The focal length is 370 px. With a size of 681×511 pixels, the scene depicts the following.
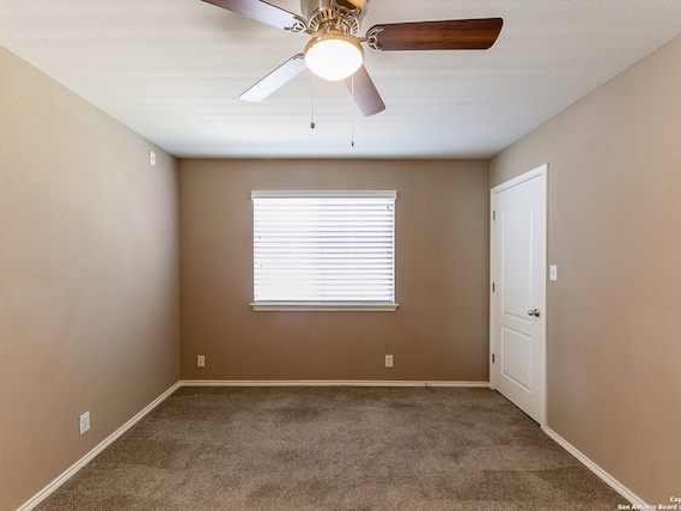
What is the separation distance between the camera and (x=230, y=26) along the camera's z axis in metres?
1.68

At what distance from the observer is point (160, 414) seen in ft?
10.5

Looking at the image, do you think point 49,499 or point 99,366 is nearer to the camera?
point 49,499

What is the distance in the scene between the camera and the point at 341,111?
8.77 feet

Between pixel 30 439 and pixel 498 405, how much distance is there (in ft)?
11.5

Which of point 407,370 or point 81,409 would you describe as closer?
point 81,409

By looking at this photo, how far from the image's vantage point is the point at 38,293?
6.74 feet

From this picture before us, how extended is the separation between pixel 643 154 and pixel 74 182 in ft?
11.0

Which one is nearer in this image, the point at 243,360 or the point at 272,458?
the point at 272,458

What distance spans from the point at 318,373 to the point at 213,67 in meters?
3.04

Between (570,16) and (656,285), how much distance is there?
138cm

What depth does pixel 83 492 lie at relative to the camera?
6.99ft

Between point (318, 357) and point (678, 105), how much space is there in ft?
11.1

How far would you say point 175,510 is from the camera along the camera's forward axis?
1.99 metres

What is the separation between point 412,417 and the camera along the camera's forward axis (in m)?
3.18

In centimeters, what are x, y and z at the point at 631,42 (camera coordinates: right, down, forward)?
(144, -105, 183)

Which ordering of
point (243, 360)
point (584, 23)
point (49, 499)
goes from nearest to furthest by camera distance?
1. point (584, 23)
2. point (49, 499)
3. point (243, 360)

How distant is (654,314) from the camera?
191 centimetres

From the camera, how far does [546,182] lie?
287 cm

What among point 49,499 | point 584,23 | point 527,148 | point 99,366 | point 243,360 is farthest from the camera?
point 243,360

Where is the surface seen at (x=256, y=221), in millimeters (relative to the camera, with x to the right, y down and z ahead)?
(-898, -359, 3936)

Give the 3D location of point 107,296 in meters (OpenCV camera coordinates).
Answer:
(-1.71, 0.30, 2.69)

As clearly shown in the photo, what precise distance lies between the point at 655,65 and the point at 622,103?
24 cm
